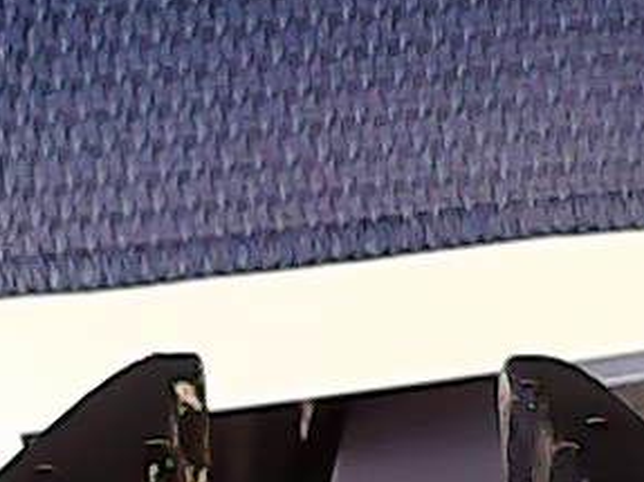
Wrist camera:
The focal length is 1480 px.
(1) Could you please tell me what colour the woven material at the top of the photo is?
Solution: The woven material is a purplish blue.
(2) What's the as-the-crow-flies distance from the blue mat at column 274, row 36 to pixel column 256, row 41? Answer in a sentence.
Solution: The estimated distance from pixel column 256, row 41 to the blue mat at column 274, row 36 is 0.5 centimeters.
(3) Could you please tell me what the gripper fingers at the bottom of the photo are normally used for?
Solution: Grasping and holding objects
(4) Say the depth of the blue mat at column 274, row 36. Answer in a sentence.
Solution: The depth of the blue mat at column 274, row 36 is 35.6 centimeters.
(5) Need depth of pixel column 589, row 153 from the camera. Answer in a sentence.
Solution: Along the camera's viewing axis, pixel column 589, row 153 is 35.7 centimeters out.
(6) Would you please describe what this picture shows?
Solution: A woven textile with a stitched-looking edge lies above a bright, pale strip, with two dark, worn gripper fingers reaching in from the bottom.
